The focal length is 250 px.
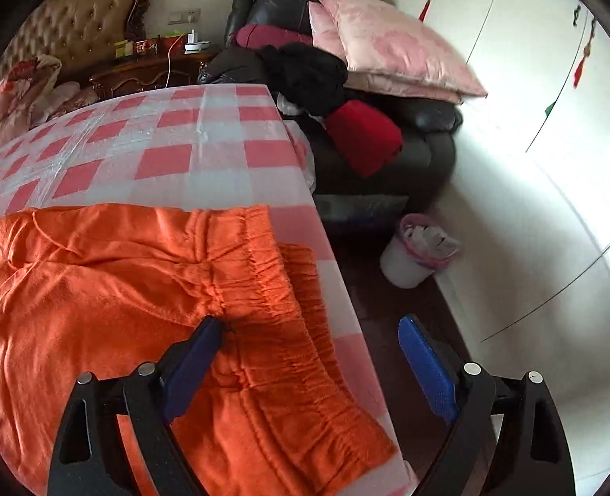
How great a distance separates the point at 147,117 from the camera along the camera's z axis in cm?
26.4

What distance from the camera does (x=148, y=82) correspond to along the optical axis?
2.231ft

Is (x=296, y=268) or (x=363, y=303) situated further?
(x=363, y=303)

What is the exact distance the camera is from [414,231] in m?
0.806

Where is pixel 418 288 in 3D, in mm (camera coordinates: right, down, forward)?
(480, 168, 956)

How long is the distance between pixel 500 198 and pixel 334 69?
670mm

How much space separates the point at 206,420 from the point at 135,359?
0.162 ft

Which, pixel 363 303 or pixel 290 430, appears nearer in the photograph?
pixel 290 430

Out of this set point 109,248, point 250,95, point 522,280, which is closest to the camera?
point 109,248

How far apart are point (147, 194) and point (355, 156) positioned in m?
0.531

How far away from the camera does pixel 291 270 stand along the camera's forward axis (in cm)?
14.8

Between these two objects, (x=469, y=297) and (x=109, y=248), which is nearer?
(x=109, y=248)

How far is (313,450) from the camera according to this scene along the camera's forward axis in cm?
8.7

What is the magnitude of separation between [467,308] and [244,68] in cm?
110.6

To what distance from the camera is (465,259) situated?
0.805 m

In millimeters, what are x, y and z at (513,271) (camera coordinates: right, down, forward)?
(694, 73, 604)

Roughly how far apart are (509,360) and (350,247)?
0.797 m

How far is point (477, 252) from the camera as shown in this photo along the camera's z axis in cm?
75.0

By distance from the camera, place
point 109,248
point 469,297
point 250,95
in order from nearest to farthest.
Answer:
point 109,248 < point 250,95 < point 469,297

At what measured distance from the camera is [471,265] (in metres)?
0.782

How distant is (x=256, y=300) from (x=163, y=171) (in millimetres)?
167

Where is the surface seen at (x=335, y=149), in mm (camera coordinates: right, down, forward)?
(77, -259, 606)

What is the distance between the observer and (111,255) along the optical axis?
0.129 meters
